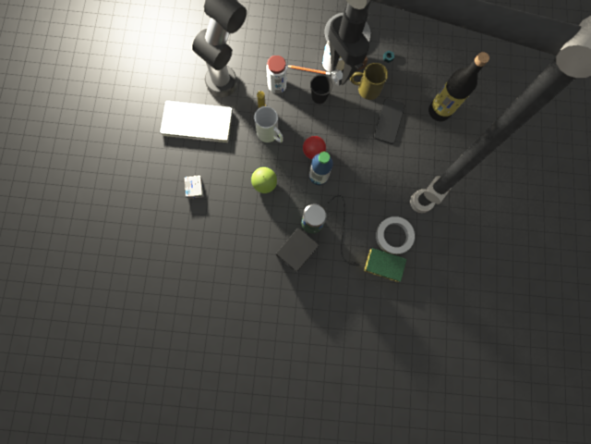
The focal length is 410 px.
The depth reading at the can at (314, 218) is 115 cm.
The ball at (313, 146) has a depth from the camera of 124 cm.
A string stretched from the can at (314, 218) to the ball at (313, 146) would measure 24 cm.
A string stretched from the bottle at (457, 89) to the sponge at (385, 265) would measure 54 cm.
